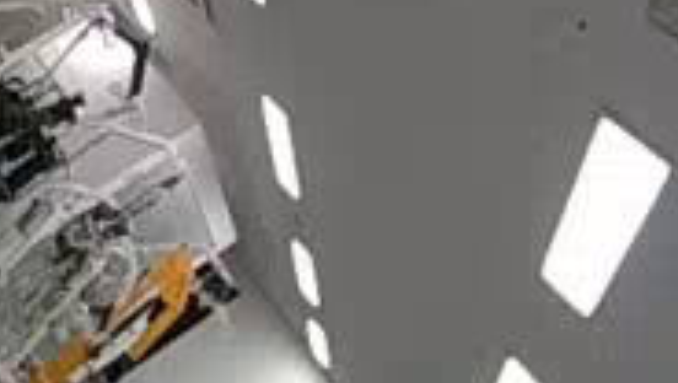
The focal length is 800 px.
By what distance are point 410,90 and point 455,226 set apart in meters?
0.873

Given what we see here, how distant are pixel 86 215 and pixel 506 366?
8.420 ft

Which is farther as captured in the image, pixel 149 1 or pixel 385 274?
pixel 149 1

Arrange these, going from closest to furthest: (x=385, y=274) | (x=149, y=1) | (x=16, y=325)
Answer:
1. (x=16, y=325)
2. (x=385, y=274)
3. (x=149, y=1)

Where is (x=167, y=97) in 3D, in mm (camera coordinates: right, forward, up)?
(-1632, 7419, 888)

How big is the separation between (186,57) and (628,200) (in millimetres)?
4701

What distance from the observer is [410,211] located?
15.787ft

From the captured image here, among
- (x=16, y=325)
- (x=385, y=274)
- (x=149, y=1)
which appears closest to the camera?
(x=16, y=325)

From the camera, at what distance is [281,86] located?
5.365 meters

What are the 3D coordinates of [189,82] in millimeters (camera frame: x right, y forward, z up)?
(-1383, 7225, 1000)

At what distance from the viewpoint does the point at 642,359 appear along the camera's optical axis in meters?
3.637

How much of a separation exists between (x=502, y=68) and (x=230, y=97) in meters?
3.681

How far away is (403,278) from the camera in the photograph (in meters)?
5.561

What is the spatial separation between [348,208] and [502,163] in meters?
2.186

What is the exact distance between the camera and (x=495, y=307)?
15.179 ft

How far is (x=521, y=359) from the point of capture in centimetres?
472.9

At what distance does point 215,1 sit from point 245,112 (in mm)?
1126

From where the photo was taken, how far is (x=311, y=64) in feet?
15.527

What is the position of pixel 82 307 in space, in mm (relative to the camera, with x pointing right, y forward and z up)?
(-1596, 4903, -725)

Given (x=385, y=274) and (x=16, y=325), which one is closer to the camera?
(x=16, y=325)

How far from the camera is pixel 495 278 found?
14.373 ft

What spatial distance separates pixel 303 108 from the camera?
5.277m
